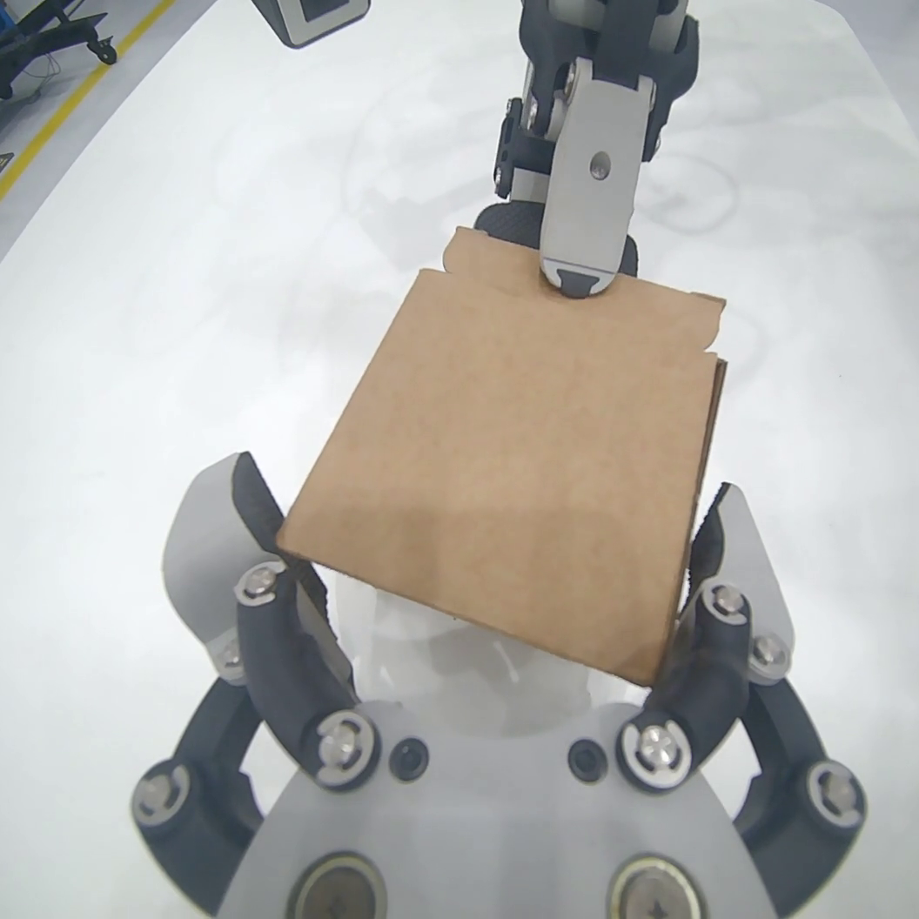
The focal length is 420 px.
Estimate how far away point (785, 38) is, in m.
0.324
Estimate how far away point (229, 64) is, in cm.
28.8
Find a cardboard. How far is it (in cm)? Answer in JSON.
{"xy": [512, 464], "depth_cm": 9.3}
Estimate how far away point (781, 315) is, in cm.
21.1
